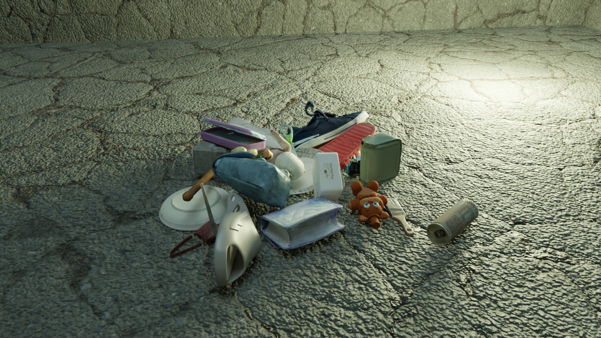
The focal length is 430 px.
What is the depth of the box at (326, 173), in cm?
104.8
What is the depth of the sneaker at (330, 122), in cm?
131.7
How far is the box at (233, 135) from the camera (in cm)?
116.7
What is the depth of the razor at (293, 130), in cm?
136.4
